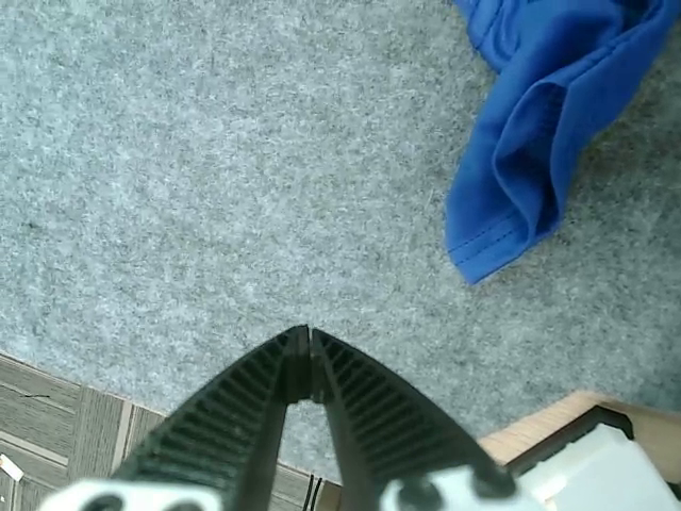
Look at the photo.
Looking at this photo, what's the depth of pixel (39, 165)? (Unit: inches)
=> roughly 9.2 in
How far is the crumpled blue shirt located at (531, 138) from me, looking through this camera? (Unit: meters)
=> roughly 0.163 m
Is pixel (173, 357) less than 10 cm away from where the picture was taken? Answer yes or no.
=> no
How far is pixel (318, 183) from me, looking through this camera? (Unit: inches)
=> roughly 8.2 in
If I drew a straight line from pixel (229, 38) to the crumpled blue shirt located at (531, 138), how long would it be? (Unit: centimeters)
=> roughly 12.9 cm
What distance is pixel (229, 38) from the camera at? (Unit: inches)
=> roughly 8.0 in
